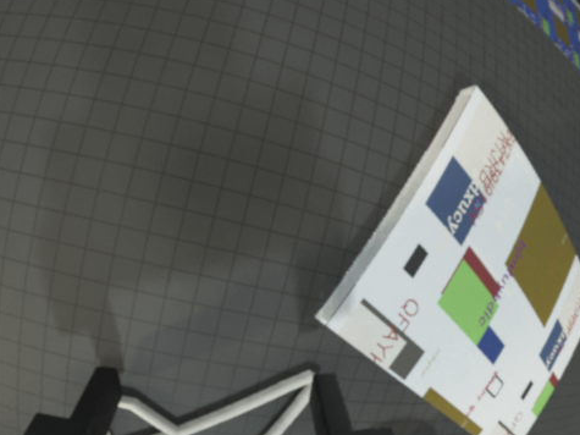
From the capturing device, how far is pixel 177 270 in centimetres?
12.2

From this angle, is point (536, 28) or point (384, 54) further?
point (536, 28)

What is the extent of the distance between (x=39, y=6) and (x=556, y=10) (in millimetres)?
2305

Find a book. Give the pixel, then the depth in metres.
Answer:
(469, 282), 0.150 metres

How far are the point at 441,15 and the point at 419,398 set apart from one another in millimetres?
199

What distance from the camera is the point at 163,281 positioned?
0.12 m

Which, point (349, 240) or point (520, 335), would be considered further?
point (520, 335)

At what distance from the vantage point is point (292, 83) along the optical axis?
0.14m

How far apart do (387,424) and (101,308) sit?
14.4cm

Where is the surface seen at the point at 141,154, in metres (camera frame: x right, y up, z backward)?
(-0.052, 0.023, -0.118)

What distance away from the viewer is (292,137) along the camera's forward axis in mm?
135

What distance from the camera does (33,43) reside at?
10.3 cm

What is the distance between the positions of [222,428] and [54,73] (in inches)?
6.18

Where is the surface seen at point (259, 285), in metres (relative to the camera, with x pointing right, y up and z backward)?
(-0.011, -0.025, -0.132)

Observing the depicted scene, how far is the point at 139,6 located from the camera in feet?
0.38

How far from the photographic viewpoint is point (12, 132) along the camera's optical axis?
0.10 meters

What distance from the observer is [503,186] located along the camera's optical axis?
0.516ft

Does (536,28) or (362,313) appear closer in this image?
(362,313)
